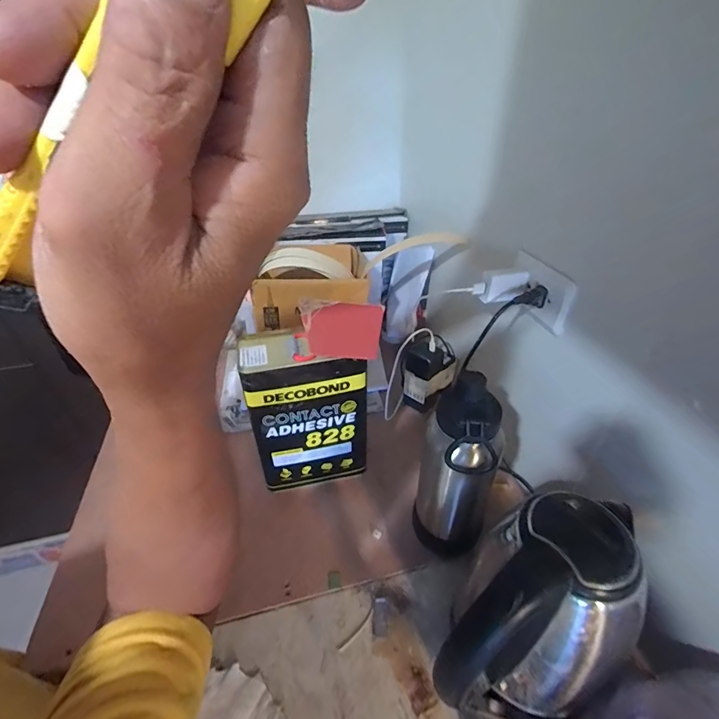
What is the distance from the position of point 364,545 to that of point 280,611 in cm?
13.0

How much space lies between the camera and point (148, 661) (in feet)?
0.71

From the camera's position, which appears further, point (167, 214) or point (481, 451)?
point (481, 451)

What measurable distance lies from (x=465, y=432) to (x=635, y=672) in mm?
229

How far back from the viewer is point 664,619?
40.7 cm

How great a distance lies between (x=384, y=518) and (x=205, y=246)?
0.53m

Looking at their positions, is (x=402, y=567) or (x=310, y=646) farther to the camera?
(x=402, y=567)

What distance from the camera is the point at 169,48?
0.255ft

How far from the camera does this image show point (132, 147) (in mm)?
80

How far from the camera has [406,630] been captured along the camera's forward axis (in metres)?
0.44

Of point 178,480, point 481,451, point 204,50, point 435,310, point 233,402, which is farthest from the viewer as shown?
point 435,310

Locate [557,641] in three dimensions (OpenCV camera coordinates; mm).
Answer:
(165, 234, 318)

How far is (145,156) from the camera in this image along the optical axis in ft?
0.27

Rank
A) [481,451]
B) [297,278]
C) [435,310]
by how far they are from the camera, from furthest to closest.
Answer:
[435,310], [297,278], [481,451]

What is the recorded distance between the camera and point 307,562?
50.8 centimetres

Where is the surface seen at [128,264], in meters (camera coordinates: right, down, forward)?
(-0.054, -0.022, 0.090)

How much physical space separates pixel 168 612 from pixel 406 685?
29.6 centimetres

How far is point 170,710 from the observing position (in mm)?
207

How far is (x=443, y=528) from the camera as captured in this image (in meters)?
0.48

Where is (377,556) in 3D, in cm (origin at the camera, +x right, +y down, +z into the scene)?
(2.4, 26.3, 50.9)

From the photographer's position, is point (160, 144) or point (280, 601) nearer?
point (160, 144)

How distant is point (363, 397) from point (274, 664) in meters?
0.32

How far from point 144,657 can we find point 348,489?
388mm
